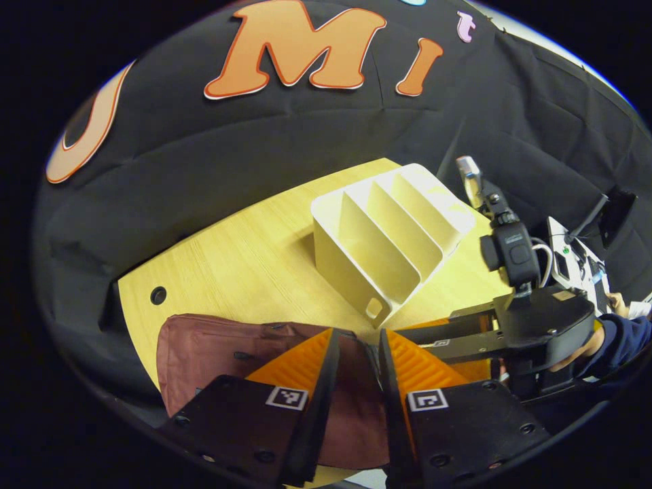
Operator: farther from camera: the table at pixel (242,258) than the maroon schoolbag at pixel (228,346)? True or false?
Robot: true
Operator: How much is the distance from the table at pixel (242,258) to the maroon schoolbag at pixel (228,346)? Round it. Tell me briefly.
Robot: It's about 26 cm.
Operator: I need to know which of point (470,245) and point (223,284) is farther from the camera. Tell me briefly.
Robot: Point (470,245) is farther.
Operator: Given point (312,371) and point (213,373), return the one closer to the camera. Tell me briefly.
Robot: Point (312,371) is closer.
